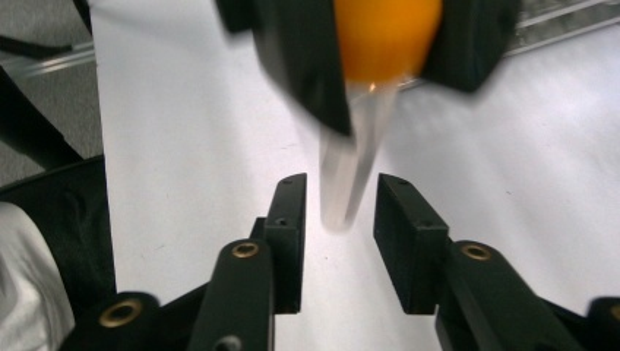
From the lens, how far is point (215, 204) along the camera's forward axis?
0.215 metres

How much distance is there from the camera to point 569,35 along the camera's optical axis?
0.238m

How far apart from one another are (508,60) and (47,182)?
0.555m

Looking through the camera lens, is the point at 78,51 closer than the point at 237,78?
No

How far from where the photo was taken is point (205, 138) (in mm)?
233

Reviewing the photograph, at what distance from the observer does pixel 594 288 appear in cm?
18.3

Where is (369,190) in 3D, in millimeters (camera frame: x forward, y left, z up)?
(211, -40, -10)

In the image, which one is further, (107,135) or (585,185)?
(107,135)

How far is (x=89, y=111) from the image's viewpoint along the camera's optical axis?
41.24 inches

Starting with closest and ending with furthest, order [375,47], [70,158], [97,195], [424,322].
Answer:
[375,47] → [424,322] → [97,195] → [70,158]

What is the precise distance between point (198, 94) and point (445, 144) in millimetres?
187

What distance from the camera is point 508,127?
0.726ft

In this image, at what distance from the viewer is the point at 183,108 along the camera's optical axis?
0.243 metres

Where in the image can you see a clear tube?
(351, 168)

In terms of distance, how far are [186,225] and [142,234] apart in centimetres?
3.0

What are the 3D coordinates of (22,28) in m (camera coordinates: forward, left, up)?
(1.197, 1.084, 0.555)

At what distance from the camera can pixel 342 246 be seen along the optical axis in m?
0.200

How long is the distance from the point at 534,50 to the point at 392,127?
0.131 metres
